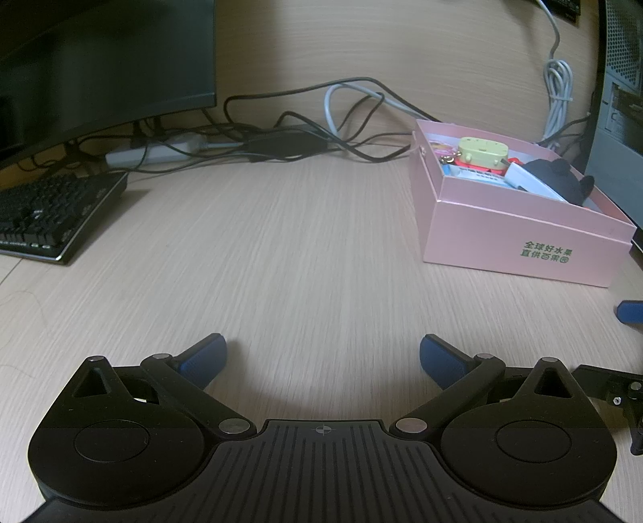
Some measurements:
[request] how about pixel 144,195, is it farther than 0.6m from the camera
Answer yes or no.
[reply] no
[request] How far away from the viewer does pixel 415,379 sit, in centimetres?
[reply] around 13.6cm
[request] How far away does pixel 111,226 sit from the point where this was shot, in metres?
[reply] around 0.251m
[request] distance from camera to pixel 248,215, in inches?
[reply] around 10.1in
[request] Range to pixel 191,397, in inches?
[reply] around 2.7in
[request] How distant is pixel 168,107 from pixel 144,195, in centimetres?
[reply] around 10.7cm
